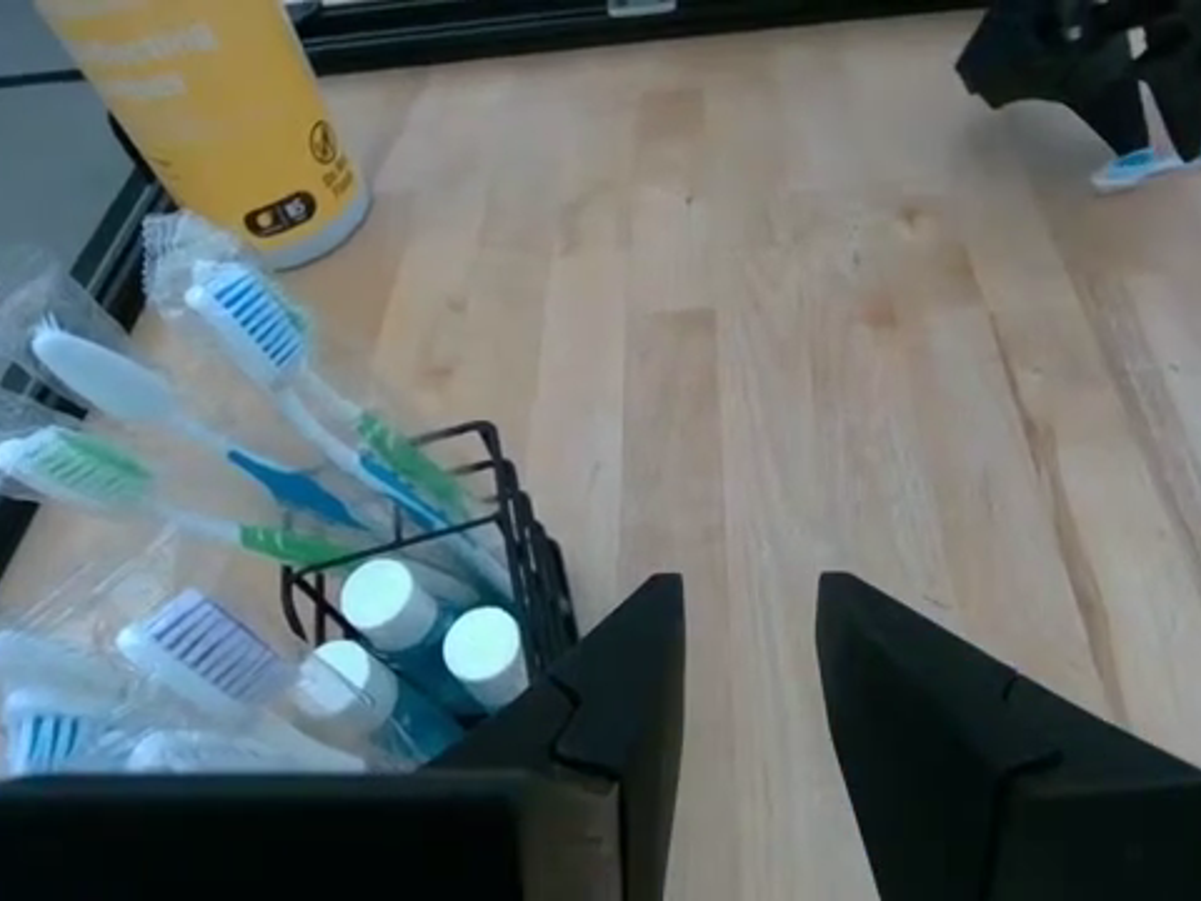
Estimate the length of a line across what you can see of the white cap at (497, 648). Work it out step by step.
Physical size ≈ 2.2 cm
Edge pixels: (460, 682), (520, 628)
Apparent size = √((520 − 460)² + (682 − 628)²) = 81 px
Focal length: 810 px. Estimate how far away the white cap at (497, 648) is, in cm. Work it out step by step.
Depth = focal length × physical size / apparent size = 810 × 2.2 / 81 = 22.0 cm
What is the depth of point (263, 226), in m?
0.46
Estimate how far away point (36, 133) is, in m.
2.27
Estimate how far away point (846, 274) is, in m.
0.44
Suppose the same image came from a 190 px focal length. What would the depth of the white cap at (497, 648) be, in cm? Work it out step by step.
Depth = focal length × physical size / apparent size = 190 × 2.2 / 81 = 5.2 cm
